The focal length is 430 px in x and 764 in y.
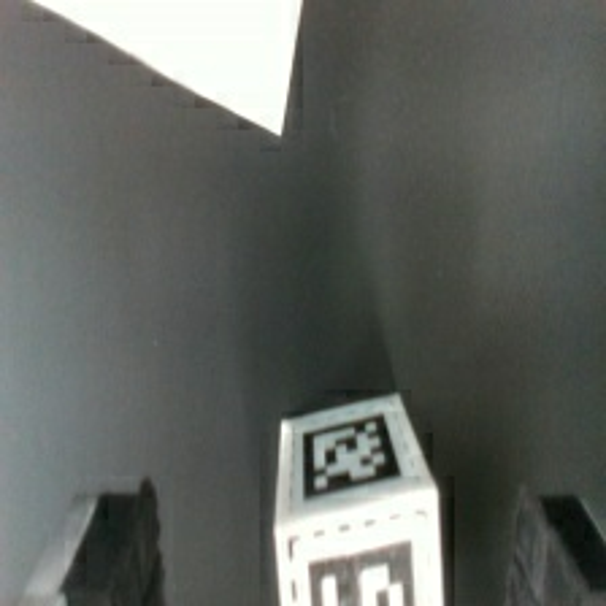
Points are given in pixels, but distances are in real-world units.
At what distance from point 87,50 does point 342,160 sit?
6.1cm

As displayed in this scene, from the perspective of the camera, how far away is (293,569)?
0.081 metres

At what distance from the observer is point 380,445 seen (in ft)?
0.312

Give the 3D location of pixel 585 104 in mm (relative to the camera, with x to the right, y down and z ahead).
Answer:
(67, -26, 103)

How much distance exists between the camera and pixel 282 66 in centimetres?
10.0

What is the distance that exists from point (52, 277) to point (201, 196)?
38mm

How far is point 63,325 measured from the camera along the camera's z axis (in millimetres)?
106

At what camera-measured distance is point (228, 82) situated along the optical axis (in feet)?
0.330

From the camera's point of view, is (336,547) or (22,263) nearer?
(336,547)

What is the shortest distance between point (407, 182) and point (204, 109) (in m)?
0.050

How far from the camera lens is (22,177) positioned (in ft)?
0.336

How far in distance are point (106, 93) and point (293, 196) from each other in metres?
0.046

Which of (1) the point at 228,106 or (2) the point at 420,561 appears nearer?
(2) the point at 420,561

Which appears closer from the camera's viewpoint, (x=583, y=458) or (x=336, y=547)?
(x=336, y=547)

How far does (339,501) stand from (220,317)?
0.042 metres

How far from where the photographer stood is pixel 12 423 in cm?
10.9

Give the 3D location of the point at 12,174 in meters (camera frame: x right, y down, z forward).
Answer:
(-0.071, -0.017, 0.102)

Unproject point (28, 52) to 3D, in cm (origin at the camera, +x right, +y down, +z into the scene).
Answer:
(-6.5, -3.2, 9.9)

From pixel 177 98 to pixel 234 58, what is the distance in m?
0.015

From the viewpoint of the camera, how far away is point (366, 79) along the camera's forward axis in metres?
0.102

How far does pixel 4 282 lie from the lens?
0.344ft
